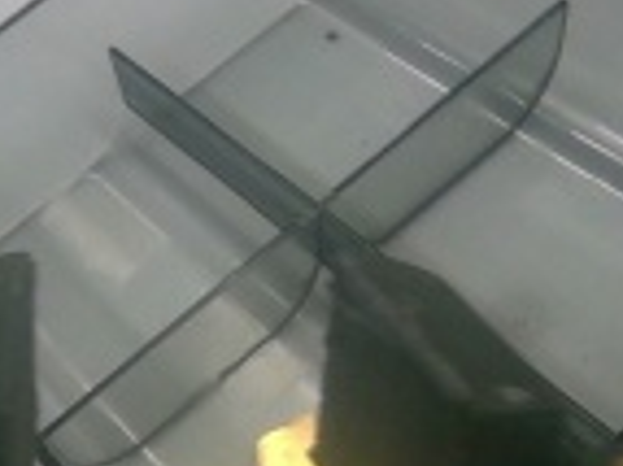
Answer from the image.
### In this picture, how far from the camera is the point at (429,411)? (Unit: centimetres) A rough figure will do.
About 8 centimetres from the camera.

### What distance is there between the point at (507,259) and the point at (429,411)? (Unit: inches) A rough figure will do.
They're about 4 inches apart.

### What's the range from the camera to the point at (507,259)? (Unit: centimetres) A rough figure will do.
About 18 centimetres from the camera.

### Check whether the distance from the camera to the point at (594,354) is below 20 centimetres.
Yes.

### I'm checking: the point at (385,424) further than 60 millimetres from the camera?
Yes.

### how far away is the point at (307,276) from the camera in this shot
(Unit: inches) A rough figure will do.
7 inches.

